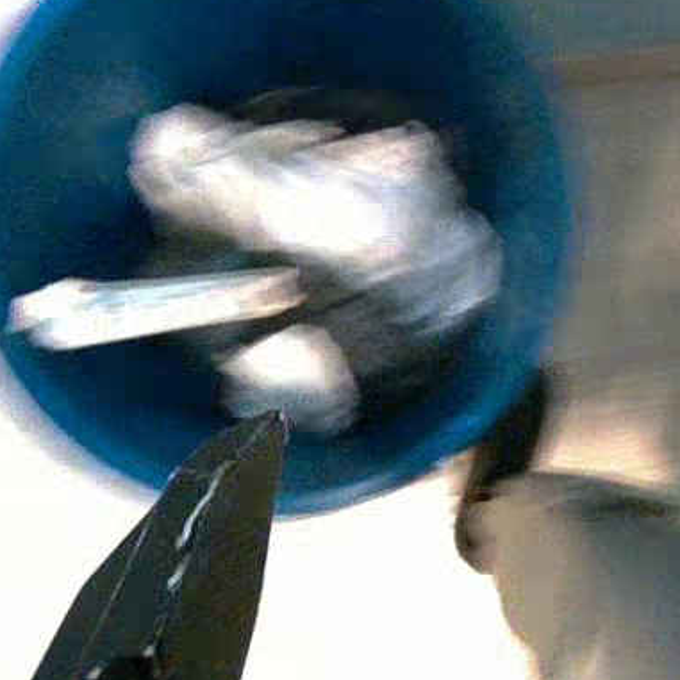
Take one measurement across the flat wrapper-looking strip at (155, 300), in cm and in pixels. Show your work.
Real size: about 15.6 cm
Endpoints: (10, 324), (297, 277)
Size in the image = sqrt((297 - 10)^2 + (324 - 277)^2) = 291 px
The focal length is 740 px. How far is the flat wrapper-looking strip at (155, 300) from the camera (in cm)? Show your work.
Distance = focal length * real size / size in the image = 740 * 15.6 / 291 = 39.7 cm
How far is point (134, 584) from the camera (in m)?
0.071
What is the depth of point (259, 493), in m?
0.099
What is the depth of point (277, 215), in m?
0.454
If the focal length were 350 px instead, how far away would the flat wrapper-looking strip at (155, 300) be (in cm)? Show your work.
Distance = focal length * real size / size in the image = 350 * 15.6 / 291 = 18.8 cm
